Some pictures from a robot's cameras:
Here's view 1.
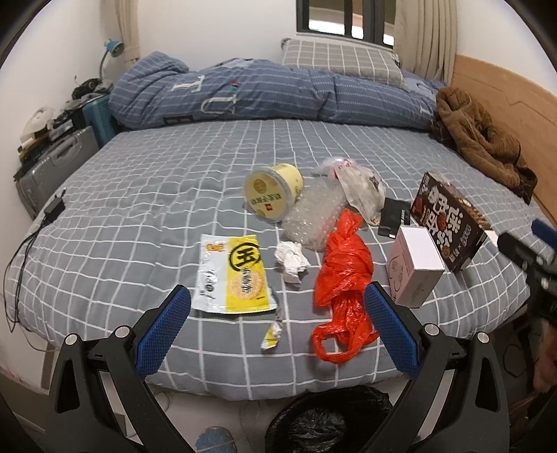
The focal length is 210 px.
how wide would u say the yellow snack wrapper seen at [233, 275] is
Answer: My estimate is 8.1 cm.
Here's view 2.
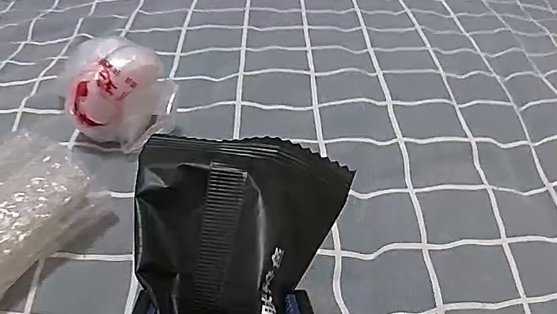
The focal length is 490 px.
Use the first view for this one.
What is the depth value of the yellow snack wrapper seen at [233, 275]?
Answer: It's 24.7 cm away.
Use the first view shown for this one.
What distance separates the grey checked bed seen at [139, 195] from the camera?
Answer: Roughly 38.5 cm from the viewpoint.
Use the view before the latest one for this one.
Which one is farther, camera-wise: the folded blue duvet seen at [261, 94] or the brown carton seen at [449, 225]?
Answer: I'd go with the folded blue duvet.
